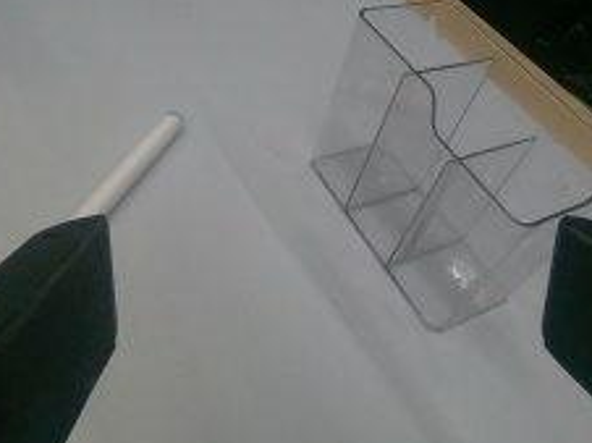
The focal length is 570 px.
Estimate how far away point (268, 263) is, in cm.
29.0
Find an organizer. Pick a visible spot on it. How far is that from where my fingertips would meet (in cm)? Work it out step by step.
Where the fingertips would meet: pixel (314, 242), depth ≈ 11.2 cm
Organizer: pixel (457, 161), depth ≈ 23.5 cm
Forward = object depth - fingertip depth = 23.5 - 11.2 = 12.3 cm
Right of the fingertips ≈ 6.9 cm
Down from the fingertips ≈ -2.6 cm
Total distance = √(forward² + right² + down²) = √(12.3² + 6.9² + (-2.6)²) = 14.3 cm
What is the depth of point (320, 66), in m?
0.418
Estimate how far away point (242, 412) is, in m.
0.237
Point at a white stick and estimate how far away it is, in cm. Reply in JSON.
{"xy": [106, 197], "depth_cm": 28.5}
